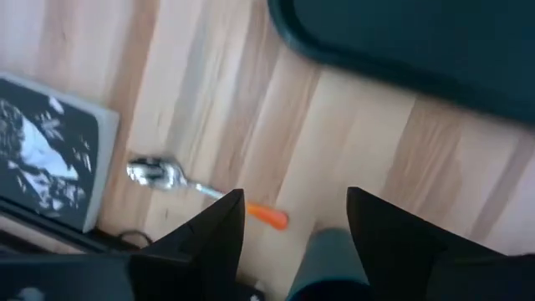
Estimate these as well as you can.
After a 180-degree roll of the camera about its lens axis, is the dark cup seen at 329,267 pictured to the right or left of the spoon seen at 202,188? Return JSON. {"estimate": "left"}
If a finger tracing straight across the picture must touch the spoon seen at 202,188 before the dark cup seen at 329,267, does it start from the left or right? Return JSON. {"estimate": "left"}
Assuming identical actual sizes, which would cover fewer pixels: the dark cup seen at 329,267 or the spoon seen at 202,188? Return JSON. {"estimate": "the spoon"}
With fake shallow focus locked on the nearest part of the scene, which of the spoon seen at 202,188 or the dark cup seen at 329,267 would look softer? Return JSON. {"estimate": "the spoon"}
